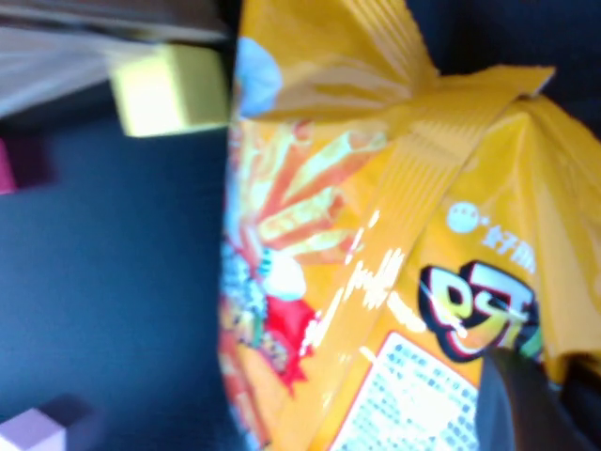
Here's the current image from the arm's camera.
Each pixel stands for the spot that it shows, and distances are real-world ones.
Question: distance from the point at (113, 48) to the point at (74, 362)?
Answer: 235 millimetres

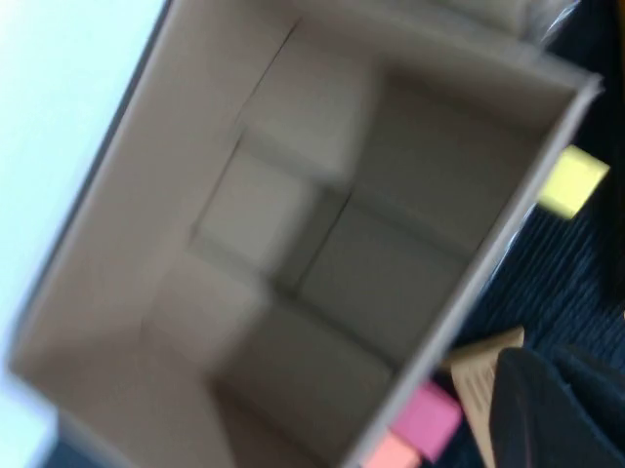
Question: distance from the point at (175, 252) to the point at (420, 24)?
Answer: 247 millimetres

